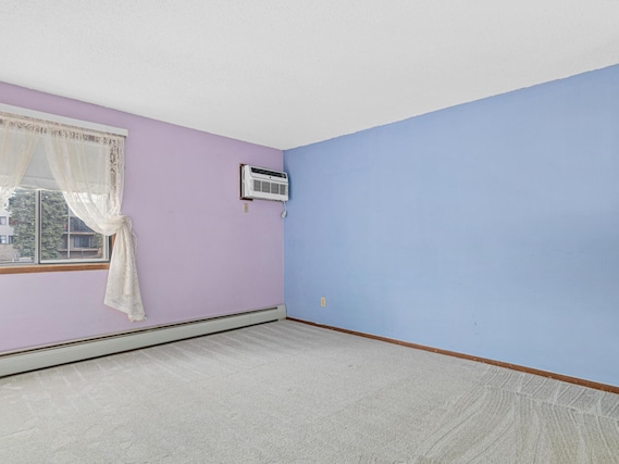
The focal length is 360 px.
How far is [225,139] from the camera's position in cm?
470

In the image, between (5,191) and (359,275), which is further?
(359,275)

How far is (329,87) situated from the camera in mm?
3247

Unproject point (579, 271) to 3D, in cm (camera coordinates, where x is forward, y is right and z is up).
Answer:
(301, 220, -32)

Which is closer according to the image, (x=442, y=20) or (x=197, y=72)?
(x=442, y=20)

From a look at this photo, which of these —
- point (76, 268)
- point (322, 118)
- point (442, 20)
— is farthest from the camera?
point (322, 118)

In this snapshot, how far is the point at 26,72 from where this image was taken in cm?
282

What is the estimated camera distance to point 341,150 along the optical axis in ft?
15.4

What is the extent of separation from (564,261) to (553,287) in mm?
239

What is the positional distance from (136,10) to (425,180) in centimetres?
302

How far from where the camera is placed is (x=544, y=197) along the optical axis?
10.4 feet

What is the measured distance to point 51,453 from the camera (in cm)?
193

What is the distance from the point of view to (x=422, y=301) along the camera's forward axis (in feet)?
12.9

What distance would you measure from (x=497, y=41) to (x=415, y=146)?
154 centimetres

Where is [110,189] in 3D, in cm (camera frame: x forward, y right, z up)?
(361, -204, 44)

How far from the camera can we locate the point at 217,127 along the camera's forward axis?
4.32 m

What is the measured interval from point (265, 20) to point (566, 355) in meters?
3.45

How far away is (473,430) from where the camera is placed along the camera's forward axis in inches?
88.1

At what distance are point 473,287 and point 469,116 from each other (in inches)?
66.5

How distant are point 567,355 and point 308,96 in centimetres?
319

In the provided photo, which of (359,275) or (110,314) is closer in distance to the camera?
(110,314)

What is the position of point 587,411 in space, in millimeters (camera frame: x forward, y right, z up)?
(2507, 1889, -1220)

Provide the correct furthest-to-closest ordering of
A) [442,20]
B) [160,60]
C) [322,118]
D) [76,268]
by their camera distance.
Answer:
[322,118]
[76,268]
[160,60]
[442,20]
